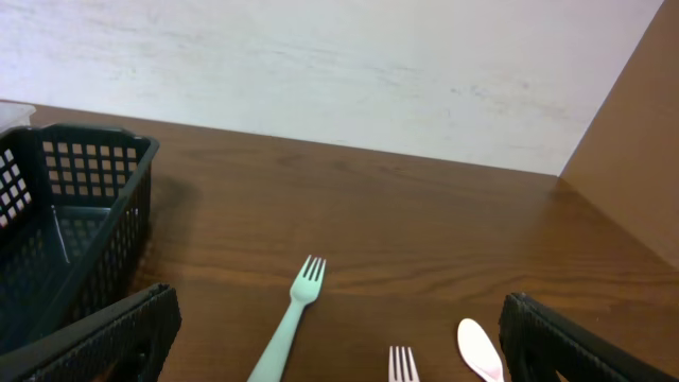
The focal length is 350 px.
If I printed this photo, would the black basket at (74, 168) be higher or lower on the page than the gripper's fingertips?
higher
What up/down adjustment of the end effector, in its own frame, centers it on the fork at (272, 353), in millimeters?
down 151 mm
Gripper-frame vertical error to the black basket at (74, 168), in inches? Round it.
down 2 in
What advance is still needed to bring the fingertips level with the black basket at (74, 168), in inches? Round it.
10 in
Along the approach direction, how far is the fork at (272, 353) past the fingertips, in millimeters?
113 mm
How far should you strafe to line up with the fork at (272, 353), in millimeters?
left 50 mm
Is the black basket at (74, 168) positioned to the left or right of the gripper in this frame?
left
